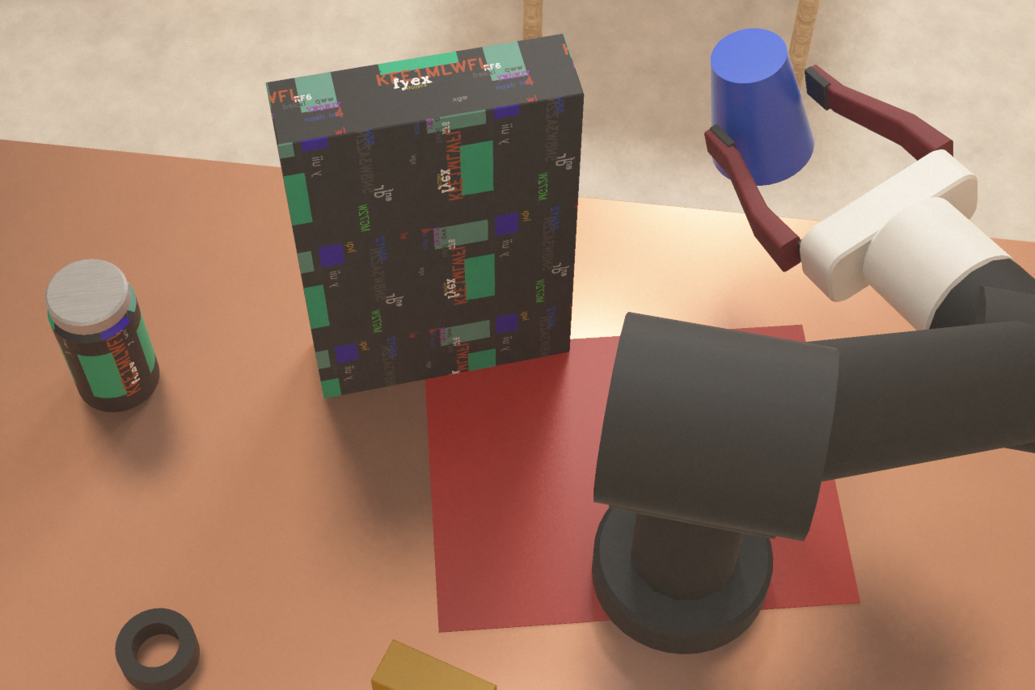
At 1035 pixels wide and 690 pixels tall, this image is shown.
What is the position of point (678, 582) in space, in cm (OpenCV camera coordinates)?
(10.7, 15.8, 108.1)

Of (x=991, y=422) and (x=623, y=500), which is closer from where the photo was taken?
(x=623, y=500)

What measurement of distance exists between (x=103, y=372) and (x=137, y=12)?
1.459 meters

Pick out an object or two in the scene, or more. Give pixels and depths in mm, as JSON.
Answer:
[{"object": "cup", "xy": [760, 105], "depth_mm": 1121}]

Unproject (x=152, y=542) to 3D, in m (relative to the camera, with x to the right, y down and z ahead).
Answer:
(-0.261, 0.141, 1.165)

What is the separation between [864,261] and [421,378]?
362 mm

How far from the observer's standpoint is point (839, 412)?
794mm

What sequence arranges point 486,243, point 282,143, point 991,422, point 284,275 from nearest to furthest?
1. point 991,422
2. point 282,143
3. point 486,243
4. point 284,275

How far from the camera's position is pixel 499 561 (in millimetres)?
1157

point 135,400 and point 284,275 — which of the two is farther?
point 284,275

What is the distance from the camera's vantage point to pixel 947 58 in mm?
2454

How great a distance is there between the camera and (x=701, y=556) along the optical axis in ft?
3.437

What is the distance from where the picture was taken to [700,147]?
2356mm

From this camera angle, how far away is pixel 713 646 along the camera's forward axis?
3.645ft

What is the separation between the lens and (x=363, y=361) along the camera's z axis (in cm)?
120.0

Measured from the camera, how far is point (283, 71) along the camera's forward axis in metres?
2.435

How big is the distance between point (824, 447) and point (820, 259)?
326mm

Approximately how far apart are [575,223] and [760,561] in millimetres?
265
